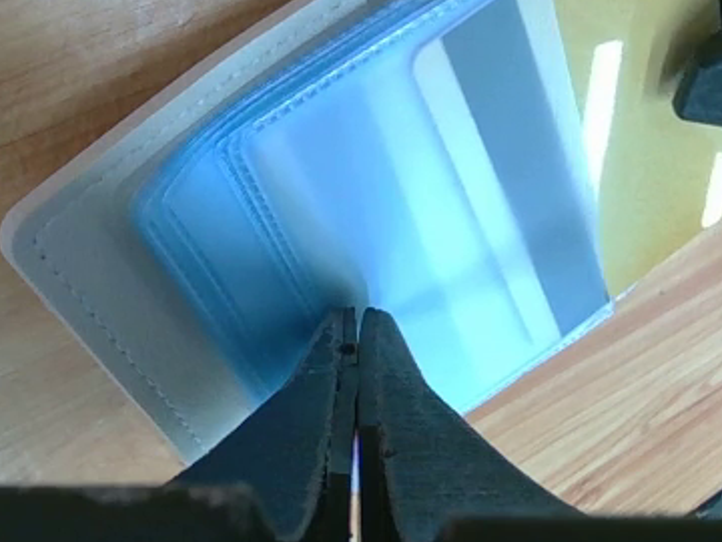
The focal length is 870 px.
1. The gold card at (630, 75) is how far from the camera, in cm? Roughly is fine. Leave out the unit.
15
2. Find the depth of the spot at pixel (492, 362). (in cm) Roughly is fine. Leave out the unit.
17
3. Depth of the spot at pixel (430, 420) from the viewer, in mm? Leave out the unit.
97
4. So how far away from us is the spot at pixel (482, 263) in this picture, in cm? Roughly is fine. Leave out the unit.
16
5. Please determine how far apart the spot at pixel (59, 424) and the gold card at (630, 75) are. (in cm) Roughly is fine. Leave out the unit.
11
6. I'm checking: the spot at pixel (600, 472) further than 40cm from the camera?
Nope
